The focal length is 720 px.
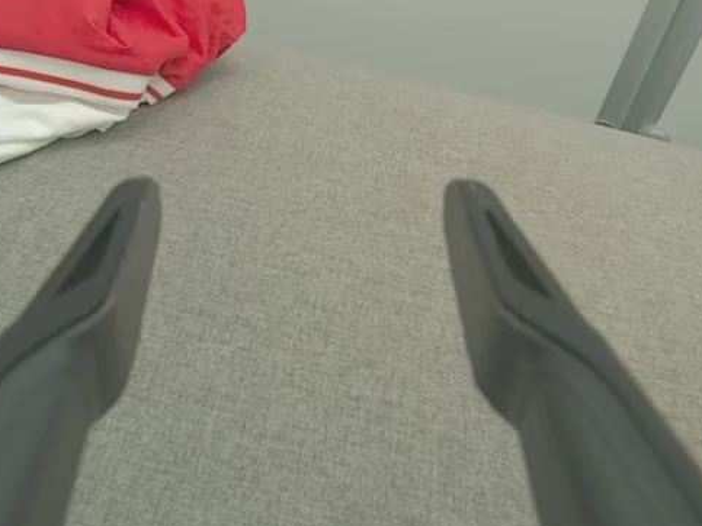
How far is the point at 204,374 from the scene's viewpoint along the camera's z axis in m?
0.244

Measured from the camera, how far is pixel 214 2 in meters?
0.384

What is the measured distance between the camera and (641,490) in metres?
0.067

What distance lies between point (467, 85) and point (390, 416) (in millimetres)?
621

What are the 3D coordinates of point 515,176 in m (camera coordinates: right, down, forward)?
(0.087, -0.047, 0.387)

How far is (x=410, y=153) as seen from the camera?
1.250ft

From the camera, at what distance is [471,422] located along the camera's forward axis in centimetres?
25.4

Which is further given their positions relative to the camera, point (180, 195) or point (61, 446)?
point (180, 195)

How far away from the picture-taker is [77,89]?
1.034ft

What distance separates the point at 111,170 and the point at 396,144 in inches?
6.05

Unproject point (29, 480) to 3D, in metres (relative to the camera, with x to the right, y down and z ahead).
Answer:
(-0.031, 0.021, 0.068)

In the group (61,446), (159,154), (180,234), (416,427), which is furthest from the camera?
(159,154)

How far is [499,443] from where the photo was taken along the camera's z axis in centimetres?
25.1

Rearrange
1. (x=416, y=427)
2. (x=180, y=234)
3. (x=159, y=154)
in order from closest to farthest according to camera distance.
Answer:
(x=416, y=427)
(x=180, y=234)
(x=159, y=154)

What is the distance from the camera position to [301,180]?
337mm

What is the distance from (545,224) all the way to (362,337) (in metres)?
0.131

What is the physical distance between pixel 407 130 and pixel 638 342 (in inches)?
6.65

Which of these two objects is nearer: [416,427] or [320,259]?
[416,427]

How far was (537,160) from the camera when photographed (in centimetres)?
40.9

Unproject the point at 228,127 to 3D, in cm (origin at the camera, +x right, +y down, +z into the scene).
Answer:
(-6.4, -7.1, 36.4)

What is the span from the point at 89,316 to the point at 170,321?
0.181 meters

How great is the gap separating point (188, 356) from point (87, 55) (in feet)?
0.501
